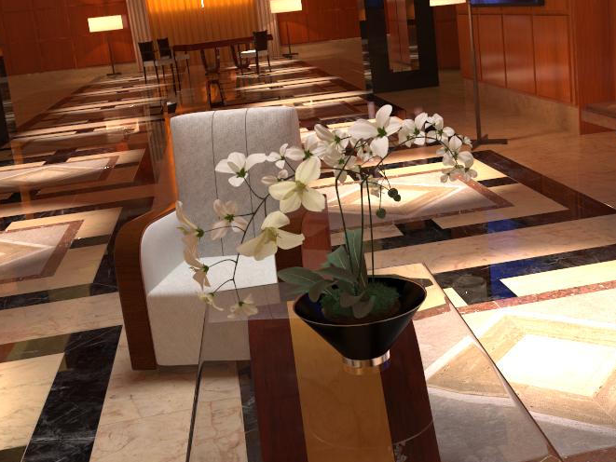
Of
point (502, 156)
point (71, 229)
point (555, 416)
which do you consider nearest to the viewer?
point (555, 416)

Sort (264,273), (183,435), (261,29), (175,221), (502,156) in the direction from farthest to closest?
(261,29)
(502,156)
(175,221)
(264,273)
(183,435)

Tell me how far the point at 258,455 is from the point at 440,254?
109 inches

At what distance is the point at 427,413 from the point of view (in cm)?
180

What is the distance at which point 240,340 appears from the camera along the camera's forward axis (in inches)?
91.5

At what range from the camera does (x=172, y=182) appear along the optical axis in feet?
23.3

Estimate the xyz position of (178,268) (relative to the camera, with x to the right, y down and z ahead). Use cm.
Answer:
(-53, 15, 345)

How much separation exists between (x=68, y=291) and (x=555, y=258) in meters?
2.57

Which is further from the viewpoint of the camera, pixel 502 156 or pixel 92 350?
pixel 502 156

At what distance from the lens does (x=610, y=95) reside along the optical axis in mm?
7012

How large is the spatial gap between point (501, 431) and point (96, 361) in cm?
229

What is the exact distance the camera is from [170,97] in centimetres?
1438

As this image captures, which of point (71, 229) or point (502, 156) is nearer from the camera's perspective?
point (71, 229)

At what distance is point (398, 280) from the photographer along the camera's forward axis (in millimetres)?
2182

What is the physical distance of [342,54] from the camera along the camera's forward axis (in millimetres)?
20416

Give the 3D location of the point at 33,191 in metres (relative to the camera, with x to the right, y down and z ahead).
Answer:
(-2.40, -0.36, 7.43)

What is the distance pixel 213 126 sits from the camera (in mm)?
3483

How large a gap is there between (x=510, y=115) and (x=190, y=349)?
6049 mm

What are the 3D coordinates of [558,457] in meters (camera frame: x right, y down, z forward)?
(0.48, 0.43, 1.57)

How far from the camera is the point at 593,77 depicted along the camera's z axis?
6.95 meters

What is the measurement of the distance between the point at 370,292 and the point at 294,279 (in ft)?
0.64

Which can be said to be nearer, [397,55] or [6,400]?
[6,400]

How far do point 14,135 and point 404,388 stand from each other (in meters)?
10.5
